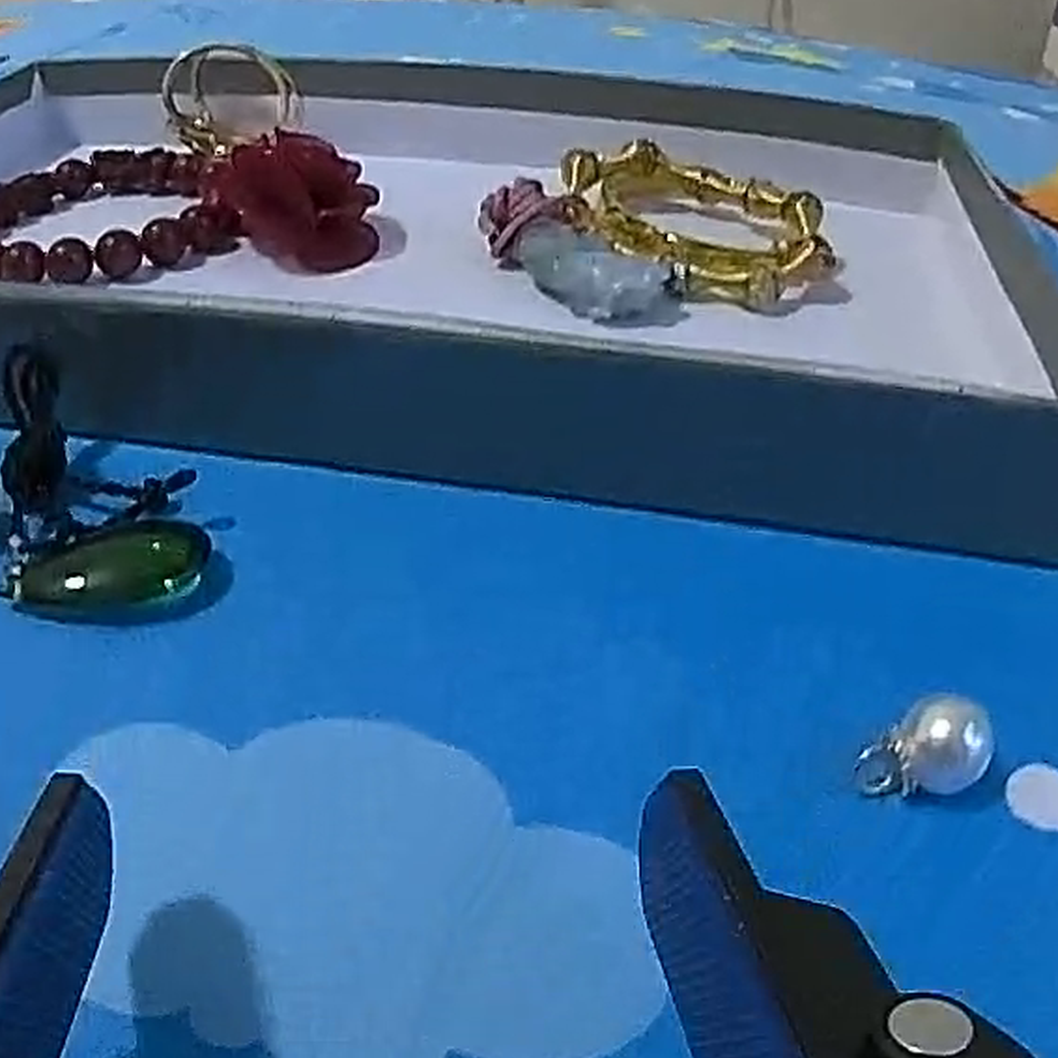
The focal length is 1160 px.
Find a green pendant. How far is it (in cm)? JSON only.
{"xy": [131, 571], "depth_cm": 17.7}
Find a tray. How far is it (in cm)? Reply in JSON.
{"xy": [941, 402], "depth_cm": 16.7}
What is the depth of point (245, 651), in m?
0.170
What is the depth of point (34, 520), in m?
0.190
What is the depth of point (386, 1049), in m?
0.117
